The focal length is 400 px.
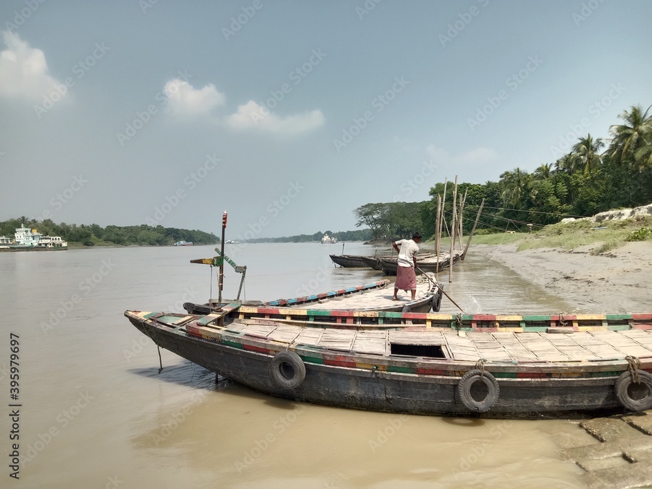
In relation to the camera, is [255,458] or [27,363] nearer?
[255,458]

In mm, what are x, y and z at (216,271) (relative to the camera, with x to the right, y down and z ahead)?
(-8405, 2082, 30469)

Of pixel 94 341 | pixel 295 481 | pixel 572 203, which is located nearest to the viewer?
pixel 295 481

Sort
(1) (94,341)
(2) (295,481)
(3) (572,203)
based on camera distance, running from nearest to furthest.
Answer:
(2) (295,481) < (1) (94,341) < (3) (572,203)

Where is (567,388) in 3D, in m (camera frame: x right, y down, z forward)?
(2.84, 1.70, 4.66)

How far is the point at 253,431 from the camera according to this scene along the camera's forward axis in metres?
5.06

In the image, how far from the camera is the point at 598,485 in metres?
3.55

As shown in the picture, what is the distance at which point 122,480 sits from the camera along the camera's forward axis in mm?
4195

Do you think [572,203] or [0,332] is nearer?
[0,332]

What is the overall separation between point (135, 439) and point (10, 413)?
7.94 feet

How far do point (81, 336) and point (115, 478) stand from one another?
7193 millimetres

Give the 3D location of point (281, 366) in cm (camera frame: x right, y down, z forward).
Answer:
(-61, 165, 538)

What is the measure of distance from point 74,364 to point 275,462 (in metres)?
5.70

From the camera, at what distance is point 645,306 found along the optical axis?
1000 centimetres

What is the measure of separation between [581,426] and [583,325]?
2010 mm

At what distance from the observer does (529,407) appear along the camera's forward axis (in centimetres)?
480

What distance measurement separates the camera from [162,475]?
168 inches

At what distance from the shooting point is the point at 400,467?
4.23 metres

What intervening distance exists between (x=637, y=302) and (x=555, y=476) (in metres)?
8.84

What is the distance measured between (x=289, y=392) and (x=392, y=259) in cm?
1843

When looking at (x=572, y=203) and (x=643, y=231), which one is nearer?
(x=643, y=231)

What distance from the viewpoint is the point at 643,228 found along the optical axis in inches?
711

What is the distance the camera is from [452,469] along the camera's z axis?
413cm
